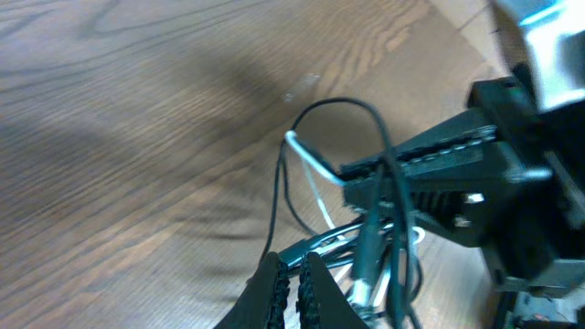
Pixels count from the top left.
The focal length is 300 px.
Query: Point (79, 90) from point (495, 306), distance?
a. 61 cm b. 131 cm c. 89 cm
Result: a
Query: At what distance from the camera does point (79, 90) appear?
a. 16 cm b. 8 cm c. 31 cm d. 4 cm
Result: c
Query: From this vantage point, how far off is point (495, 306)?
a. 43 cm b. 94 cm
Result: a
